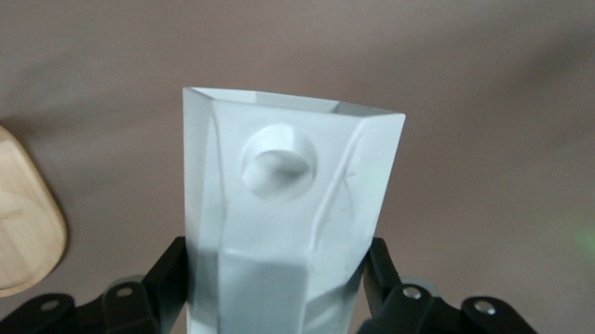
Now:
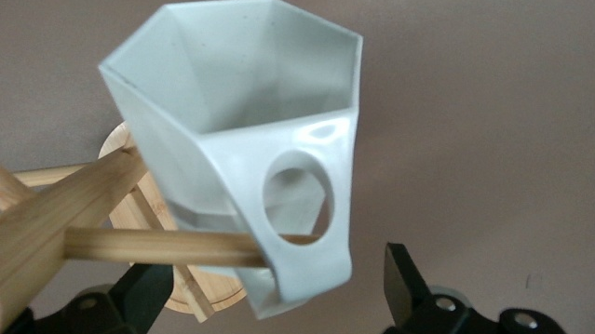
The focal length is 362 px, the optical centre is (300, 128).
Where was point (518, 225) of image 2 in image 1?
hidden
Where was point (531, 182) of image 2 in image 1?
hidden
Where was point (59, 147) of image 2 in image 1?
out of view
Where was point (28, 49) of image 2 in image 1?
out of view
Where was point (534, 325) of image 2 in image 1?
on the gripper
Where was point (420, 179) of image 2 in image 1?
hidden
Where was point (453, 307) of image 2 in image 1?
on the gripper
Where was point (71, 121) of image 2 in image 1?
out of view
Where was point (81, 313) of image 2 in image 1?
on the gripper
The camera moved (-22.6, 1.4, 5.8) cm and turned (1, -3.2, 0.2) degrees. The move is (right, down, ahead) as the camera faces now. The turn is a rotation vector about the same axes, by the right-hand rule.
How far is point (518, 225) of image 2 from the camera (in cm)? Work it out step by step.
Same point in image 1: hidden, so can't triangulate
Depth by eye ≈ 46.1 cm
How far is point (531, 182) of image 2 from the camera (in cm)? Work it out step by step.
Same point in image 1: hidden, so can't triangulate
Depth by eye ≈ 45.9 cm
